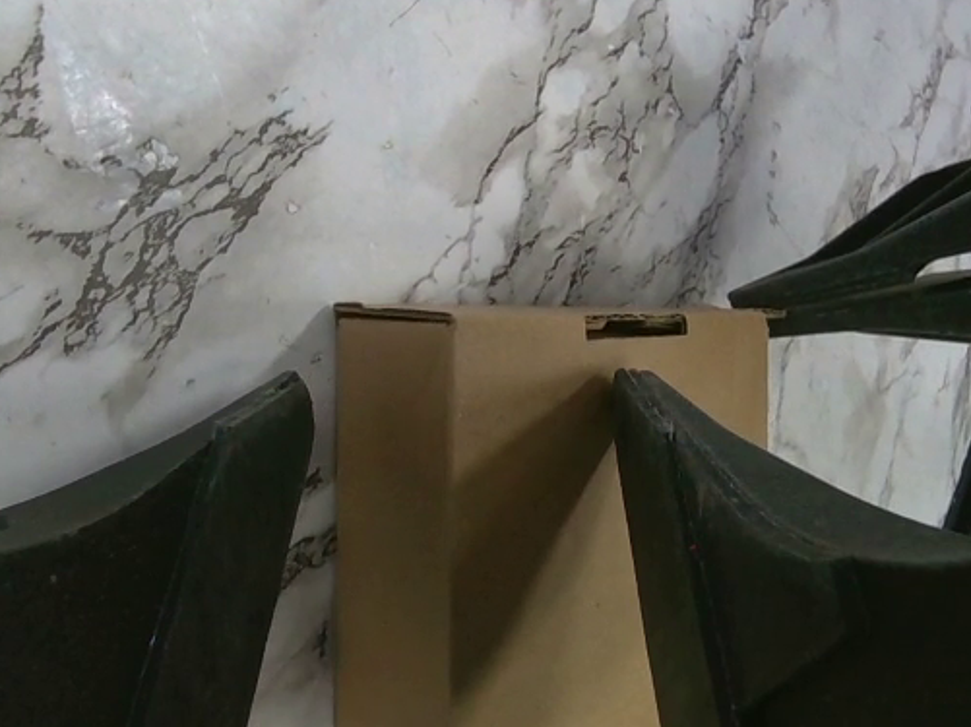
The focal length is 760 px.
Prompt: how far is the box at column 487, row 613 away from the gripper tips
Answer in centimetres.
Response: 4.1 centimetres.

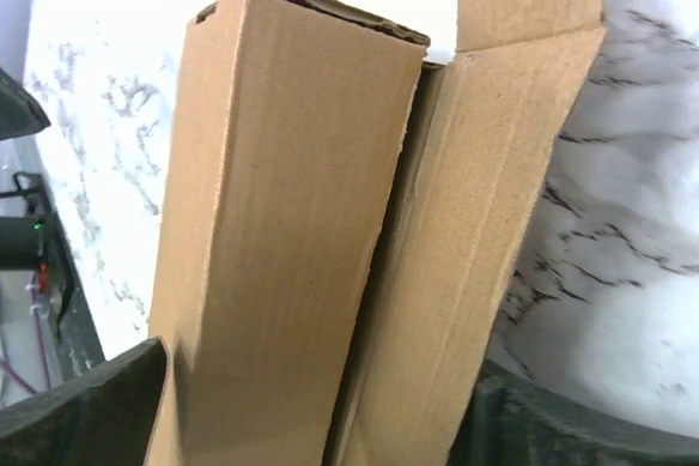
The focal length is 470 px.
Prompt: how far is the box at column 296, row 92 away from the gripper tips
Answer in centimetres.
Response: 7.6 centimetres.

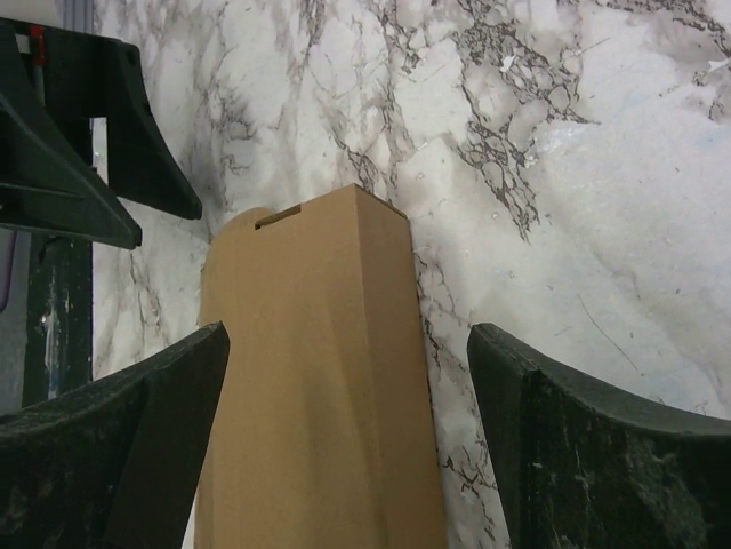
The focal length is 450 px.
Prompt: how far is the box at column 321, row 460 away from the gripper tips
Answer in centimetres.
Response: 6.0 centimetres.

